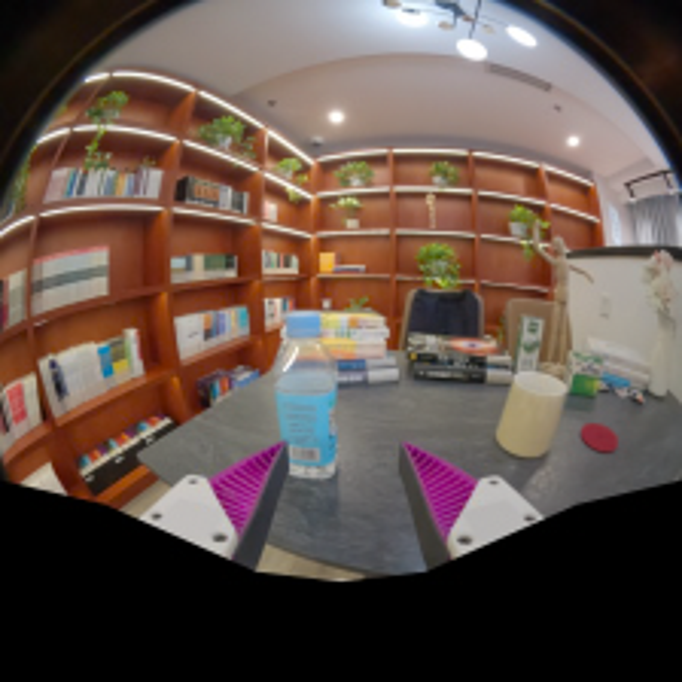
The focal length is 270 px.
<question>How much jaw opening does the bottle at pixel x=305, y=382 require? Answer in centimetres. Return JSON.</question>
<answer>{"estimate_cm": 5.4}</answer>
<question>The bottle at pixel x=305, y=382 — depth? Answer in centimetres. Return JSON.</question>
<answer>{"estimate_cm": 22.7}</answer>
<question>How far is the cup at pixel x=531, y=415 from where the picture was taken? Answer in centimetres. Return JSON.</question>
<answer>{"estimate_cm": 23.0}</answer>
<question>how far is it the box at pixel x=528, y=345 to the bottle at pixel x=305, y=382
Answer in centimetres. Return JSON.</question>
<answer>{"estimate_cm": 49.2}</answer>
